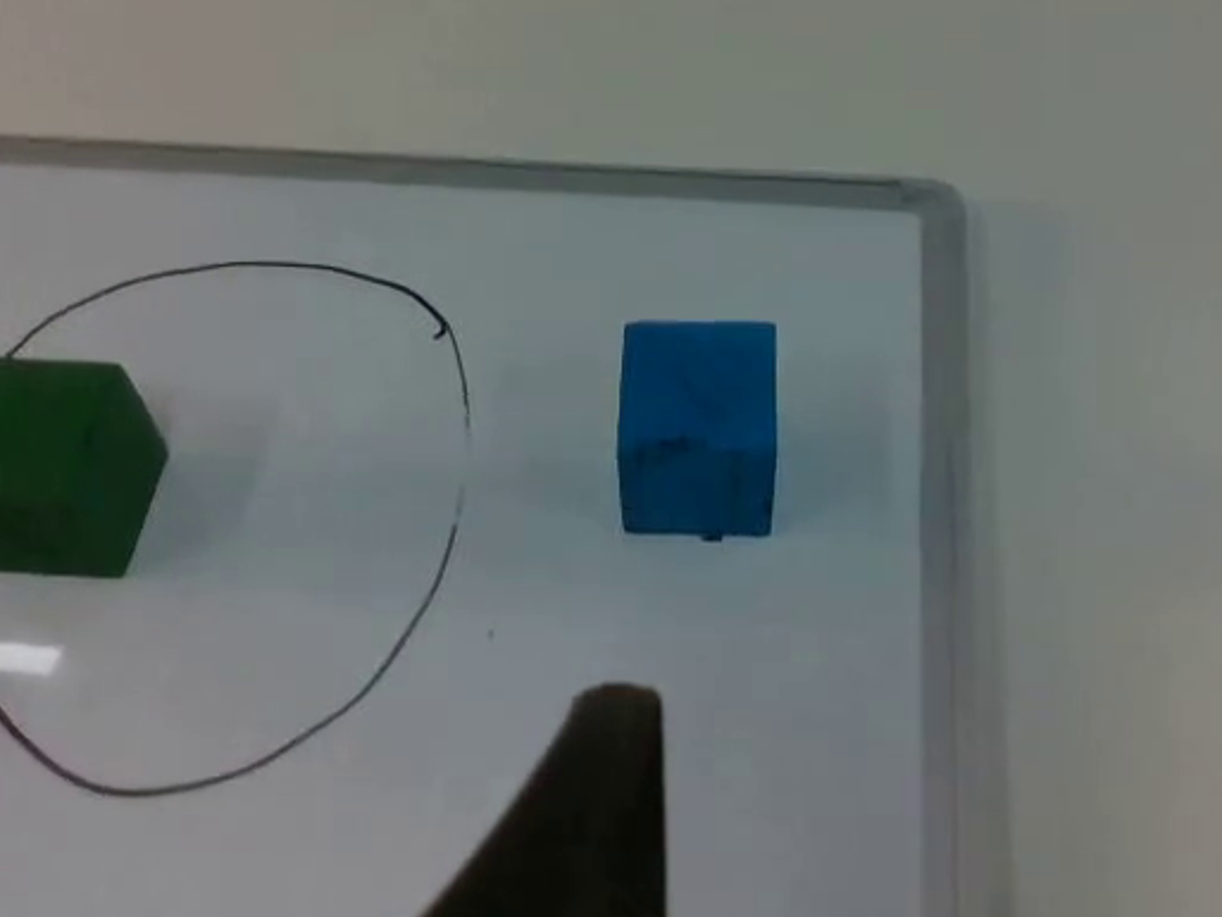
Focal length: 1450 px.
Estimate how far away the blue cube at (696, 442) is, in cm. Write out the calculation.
Actual size ≈ 6.9 cm
Endpoints: (696, 322), (696, 534)
Size in pixels = 534 − 322 = 212 px
Depth = focal length × actual size / size in pixels = 1450 × 6.9 / 212 = 47.2 cm
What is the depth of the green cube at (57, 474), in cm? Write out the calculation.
Actual size ≈ 6.9 cm
Endpoints: (53, 575), (63, 361)
Size in pixels = √((63 − 53)² + (575 − 361)²) = 214 px
Depth = focal length × actual size / size in pixels = 1450 × 6.9 / 214 = 46.8 cm
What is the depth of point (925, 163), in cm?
58.4
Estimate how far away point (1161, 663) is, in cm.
44.8
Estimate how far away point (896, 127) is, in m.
0.597
